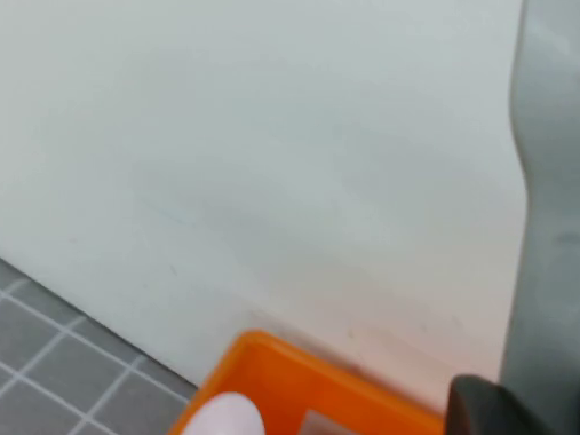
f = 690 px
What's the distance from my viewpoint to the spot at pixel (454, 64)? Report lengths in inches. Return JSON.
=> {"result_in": 9.8}
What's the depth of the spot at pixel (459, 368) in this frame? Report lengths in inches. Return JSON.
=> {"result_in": 12.6}
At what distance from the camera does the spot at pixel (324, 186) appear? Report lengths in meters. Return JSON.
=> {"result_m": 0.302}
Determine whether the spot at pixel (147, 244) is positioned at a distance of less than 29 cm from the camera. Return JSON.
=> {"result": false}
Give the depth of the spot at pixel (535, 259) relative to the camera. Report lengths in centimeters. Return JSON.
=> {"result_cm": 11.5}
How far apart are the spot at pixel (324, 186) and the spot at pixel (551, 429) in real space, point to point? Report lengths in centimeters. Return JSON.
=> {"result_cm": 19.7}
